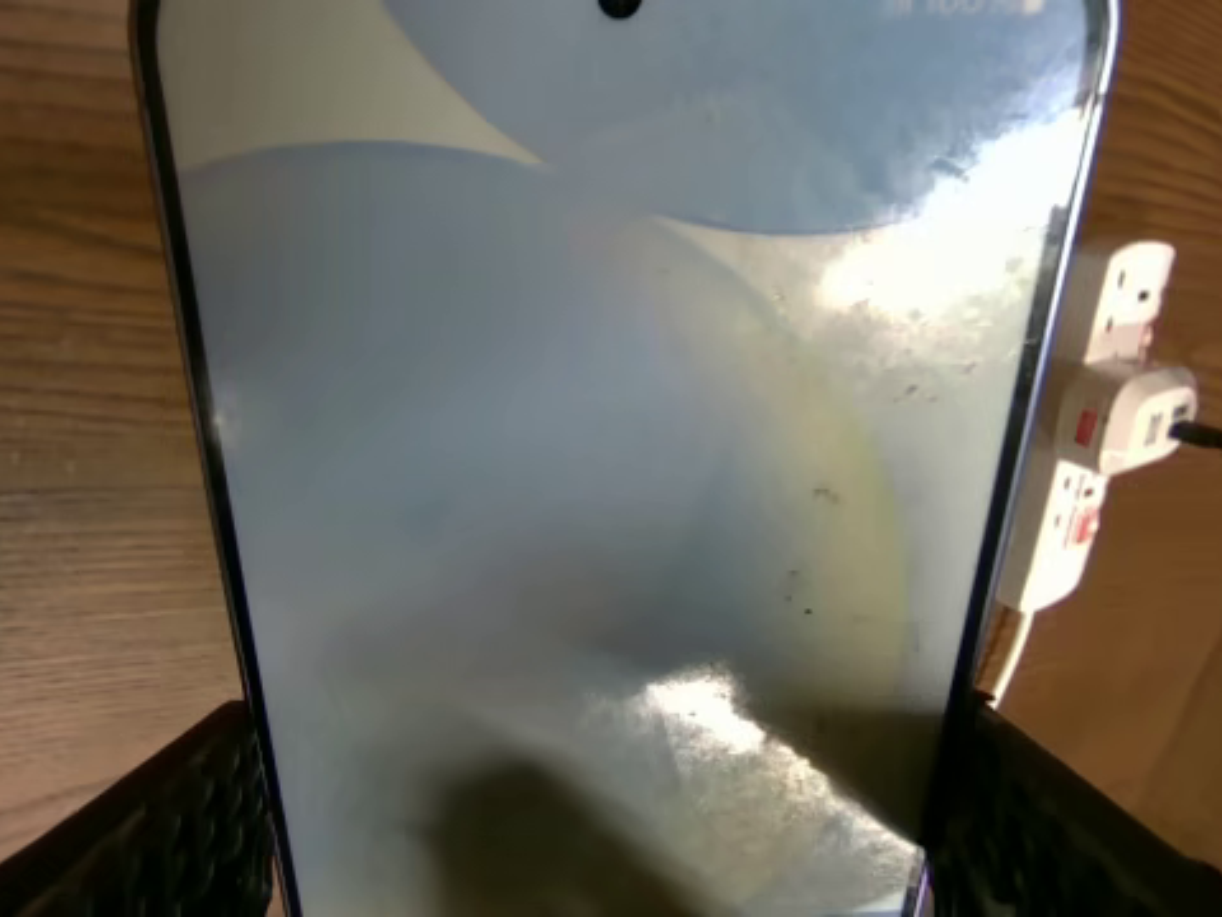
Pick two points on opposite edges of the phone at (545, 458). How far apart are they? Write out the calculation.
Actual size ≈ 8.2 cm
Opposite edges: (204, 458), (1019, 458)
Size in the image = 1019 − 204 = 815 px
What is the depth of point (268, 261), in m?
0.07
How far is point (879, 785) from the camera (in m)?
0.09
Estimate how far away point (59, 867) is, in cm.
6.2
